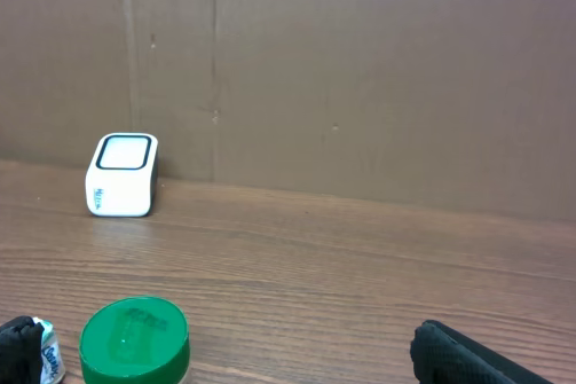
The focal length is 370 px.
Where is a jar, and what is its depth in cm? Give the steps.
Location: (133, 345)
Edge pixels: (80, 353), (189, 353)
Apparent size = 189 − 80 = 109 px
True size ≈ 6.1 cm
Distance from the camera = focal length × true size / apparent size = 370 × 6.1 / 109 = 20.7 cm
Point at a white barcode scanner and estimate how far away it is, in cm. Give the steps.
Location: (120, 179)
Edge pixels: (86, 174), (156, 174)
Apparent size = 156 − 86 = 70 px
True size ≈ 9.5 cm
Distance from the camera = focal length × true size / apparent size = 370 × 9.5 / 70 = 50.2 cm
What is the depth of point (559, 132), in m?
0.519
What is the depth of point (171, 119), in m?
0.627
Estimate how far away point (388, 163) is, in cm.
58.5
